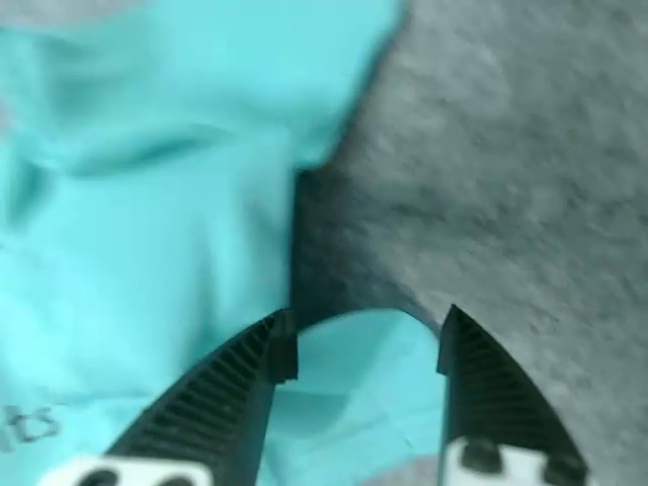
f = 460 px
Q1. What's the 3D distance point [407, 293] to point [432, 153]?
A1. The straight-line distance between point [407, 293] and point [432, 153] is 0.054 meters.

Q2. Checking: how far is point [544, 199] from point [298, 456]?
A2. From point [544, 199] to point [298, 456] it is 0.138 meters.

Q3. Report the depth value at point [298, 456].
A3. Relative to the camera, point [298, 456] sits at a depth of 0.188 meters.

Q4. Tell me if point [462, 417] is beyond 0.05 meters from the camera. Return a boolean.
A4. True

